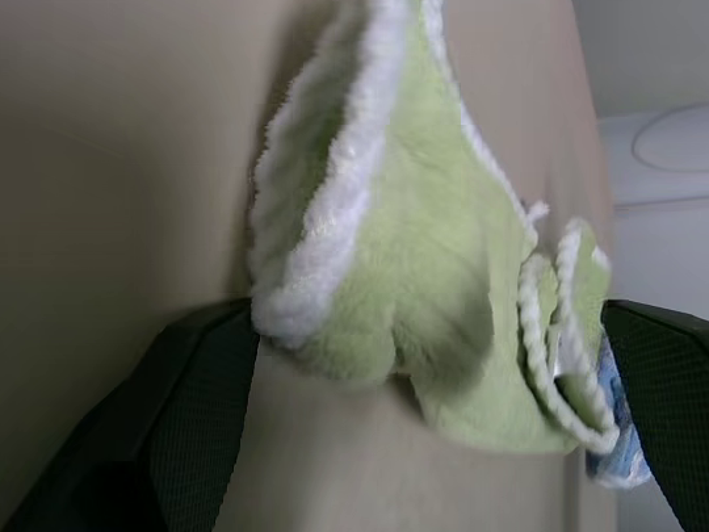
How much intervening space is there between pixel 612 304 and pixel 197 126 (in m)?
0.08

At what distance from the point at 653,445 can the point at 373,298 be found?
54 mm

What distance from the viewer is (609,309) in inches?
3.92

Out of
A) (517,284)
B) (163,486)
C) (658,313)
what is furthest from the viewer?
(517,284)

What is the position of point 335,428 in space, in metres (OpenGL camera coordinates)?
(-0.004, -0.035, -0.112)

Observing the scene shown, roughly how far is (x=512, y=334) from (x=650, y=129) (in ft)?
2.81

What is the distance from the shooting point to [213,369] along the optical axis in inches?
2.93

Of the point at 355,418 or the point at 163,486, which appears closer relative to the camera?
the point at 163,486

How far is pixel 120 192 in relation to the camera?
0.08 meters

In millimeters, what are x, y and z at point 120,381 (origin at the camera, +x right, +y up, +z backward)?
(-35, -17, -77)

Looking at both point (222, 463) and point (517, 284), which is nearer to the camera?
point (222, 463)

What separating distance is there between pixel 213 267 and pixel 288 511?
0.05m

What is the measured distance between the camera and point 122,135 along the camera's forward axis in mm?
77

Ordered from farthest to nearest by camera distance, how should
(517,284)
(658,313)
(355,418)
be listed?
(517,284), (355,418), (658,313)

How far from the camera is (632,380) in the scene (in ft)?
0.30

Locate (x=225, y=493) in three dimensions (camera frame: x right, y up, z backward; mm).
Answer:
(-20, -35, -78)

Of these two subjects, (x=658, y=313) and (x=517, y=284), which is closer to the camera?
(x=658, y=313)

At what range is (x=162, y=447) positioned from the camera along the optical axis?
0.201 feet

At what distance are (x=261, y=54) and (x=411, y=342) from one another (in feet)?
0.22

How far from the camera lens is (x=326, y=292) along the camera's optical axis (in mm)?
85

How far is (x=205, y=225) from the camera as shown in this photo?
0.09 m

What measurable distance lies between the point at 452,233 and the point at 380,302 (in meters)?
0.03

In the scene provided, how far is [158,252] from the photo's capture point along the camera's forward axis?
0.268ft
